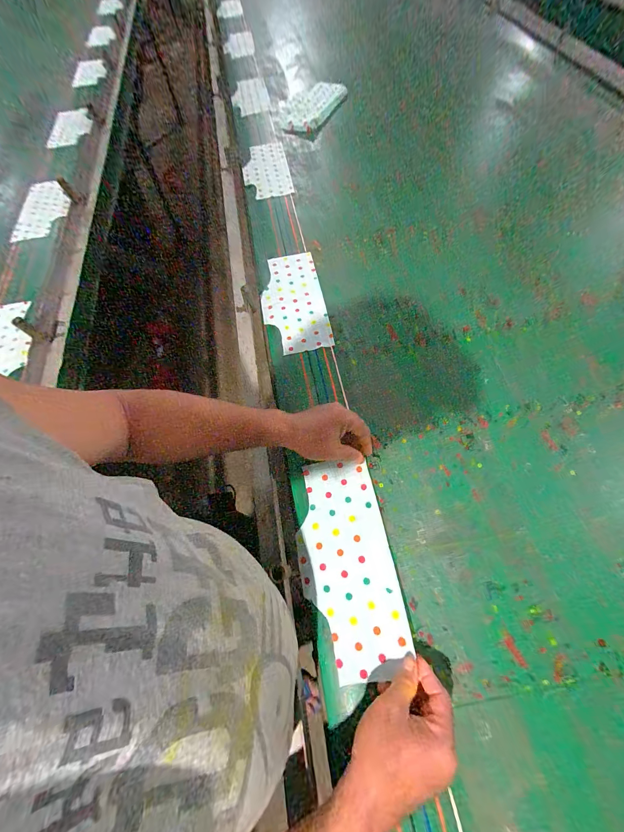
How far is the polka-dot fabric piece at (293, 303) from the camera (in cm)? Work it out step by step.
Opposite edges: (279, 257), (303, 352)
True size: about 21.3 cm
Size in the image = sqrt((303 - 279)^2 + (352 - 257)^2) = 98 px
Focal length: about 310 px
Distance from the camera = focal length * true size / size in the image = 310 * 21.3 / 98 = 67.4 cm
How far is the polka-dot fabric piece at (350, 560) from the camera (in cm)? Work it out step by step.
Opposite edges: (318, 462), (377, 681)
True size: about 32.6 cm
Size in the image = sqrt((377 - 318)^2 + (681 - 462)^2) = 227 px
Distance from the camera = focal length * true size / size in the image = 310 * 32.6 / 227 = 44.5 cm
